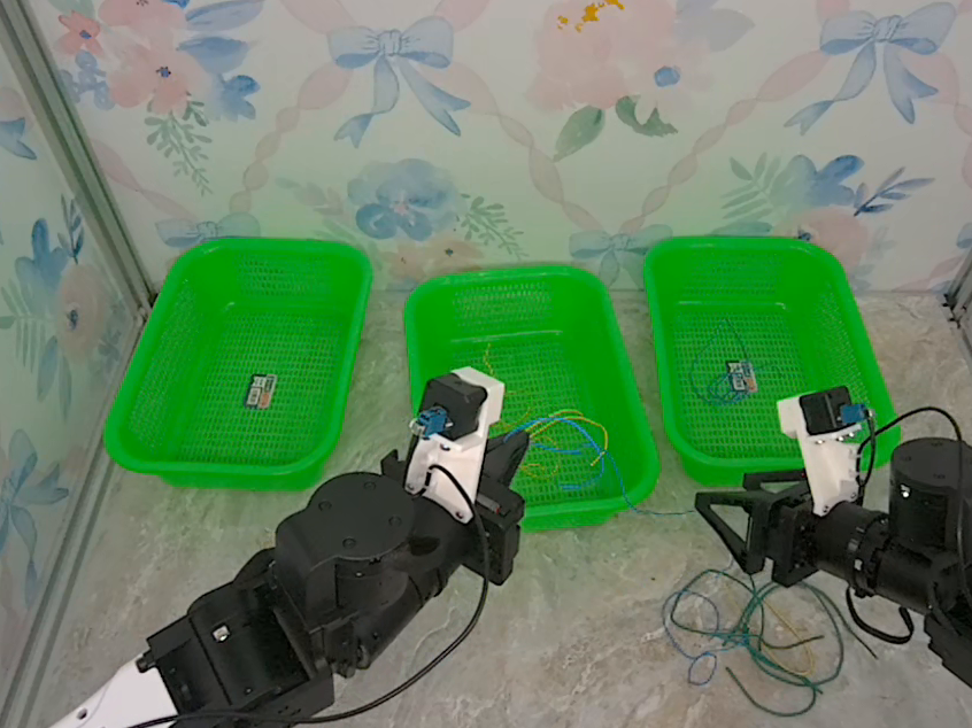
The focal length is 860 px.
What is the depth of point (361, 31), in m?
0.97
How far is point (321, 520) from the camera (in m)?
0.45
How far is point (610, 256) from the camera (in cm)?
122.7
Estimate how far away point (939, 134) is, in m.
1.06
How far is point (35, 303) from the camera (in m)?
1.01
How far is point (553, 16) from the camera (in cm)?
95.4
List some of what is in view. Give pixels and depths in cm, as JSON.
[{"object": "blue cable", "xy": [710, 365], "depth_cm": 115.5}]
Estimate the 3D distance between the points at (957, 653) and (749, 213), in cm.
73.6
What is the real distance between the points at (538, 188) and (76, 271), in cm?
60.9
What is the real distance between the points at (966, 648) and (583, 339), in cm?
70.1
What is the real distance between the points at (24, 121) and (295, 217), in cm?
33.0
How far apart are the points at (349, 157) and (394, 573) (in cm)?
75.4
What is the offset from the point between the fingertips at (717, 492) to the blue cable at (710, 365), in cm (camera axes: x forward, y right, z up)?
41.7, 9.5, 11.8
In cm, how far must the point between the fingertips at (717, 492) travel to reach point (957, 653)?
23.6
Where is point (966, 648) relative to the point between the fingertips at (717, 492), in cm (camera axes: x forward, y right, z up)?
-20.6, 10.3, -7.1
